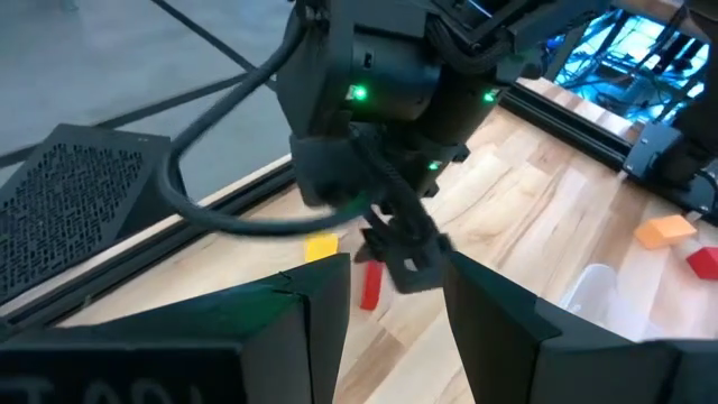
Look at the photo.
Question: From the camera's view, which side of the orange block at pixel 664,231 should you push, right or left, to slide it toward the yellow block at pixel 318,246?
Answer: right

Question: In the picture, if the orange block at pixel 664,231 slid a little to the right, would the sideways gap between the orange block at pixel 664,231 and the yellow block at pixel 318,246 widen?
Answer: yes

